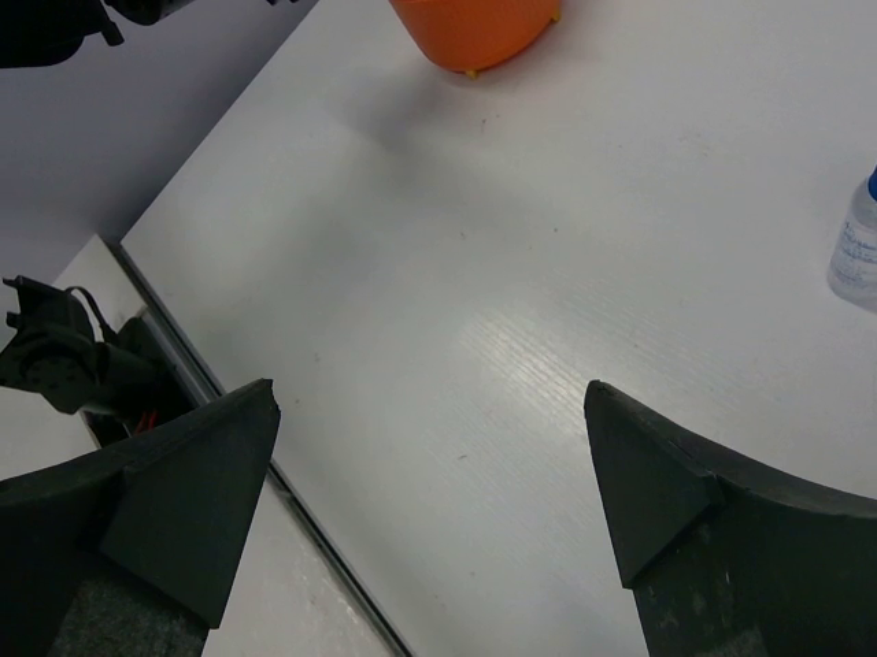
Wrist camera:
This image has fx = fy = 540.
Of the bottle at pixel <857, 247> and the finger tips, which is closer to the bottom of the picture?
the finger tips
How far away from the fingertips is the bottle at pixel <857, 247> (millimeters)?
237 millimeters
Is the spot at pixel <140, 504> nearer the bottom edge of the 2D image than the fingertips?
yes
